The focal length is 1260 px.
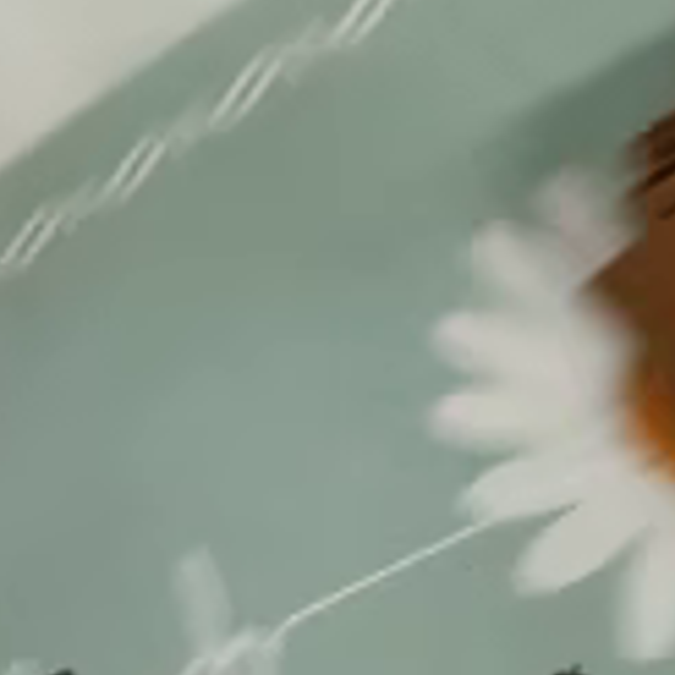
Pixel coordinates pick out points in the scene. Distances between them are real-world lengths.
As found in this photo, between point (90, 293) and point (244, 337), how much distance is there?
0.147 feet

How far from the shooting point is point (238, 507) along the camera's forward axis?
0.320 m

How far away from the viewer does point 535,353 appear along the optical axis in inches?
11.66

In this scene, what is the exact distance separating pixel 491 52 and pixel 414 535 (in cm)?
11.5

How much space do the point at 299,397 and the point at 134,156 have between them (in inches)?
2.97

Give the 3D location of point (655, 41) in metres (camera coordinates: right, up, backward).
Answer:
(0.070, 0.065, -0.288)

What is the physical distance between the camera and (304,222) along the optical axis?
12.32 inches

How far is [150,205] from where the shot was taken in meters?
0.325

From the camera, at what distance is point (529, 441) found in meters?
0.297

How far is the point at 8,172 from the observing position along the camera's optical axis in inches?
13.25

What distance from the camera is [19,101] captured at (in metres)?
0.335

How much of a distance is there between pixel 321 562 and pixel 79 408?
0.254 ft

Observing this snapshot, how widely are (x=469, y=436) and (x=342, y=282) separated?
1.91 inches

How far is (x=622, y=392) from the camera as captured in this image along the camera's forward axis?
290mm

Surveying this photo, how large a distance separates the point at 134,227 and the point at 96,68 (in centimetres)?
4.1

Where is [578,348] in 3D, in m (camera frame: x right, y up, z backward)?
(0.056, -0.003, -0.293)

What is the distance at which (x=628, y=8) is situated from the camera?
0.949 ft

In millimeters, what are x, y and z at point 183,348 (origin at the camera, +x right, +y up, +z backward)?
(-40, -3, -324)
